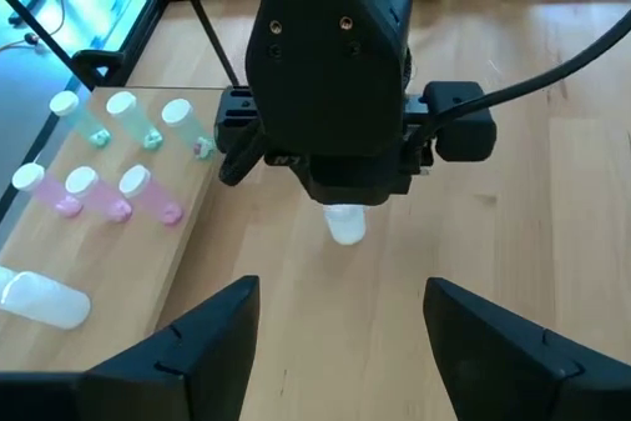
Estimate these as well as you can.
<question>Is the small pink white-capped medicine bottle at pixel <99, 195> left or right of the gripper, and by how much?</question>
<answer>left by 19.4 cm</answer>
<question>fingertips to the small white cylindrical bottle at pixel <38, 299>, full move in tool frame pls</question>
<answer>left by 21.6 cm / down by 10.0 cm / forward by 17.2 cm</answer>
<question>Compute the depth of the small pink white-capped medicine bottle at pixel <99, 195> in camera coordinates.</question>
<answer>35.5 cm</answer>
